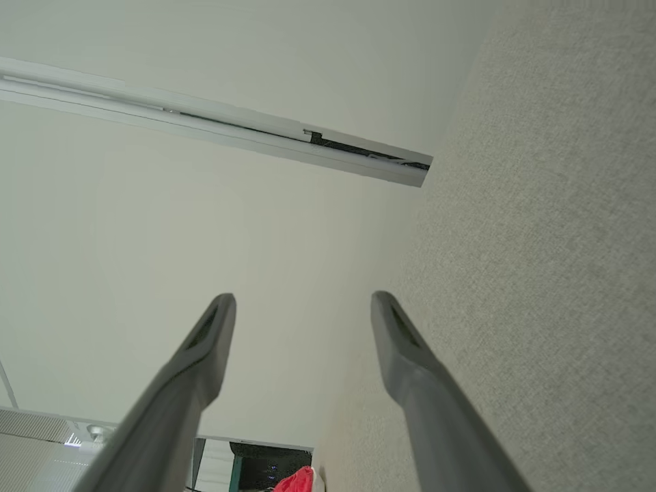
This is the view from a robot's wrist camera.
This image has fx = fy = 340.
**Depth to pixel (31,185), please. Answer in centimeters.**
65.9 cm

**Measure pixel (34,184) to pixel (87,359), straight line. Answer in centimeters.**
51.3 cm

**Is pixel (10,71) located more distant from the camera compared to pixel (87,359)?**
no

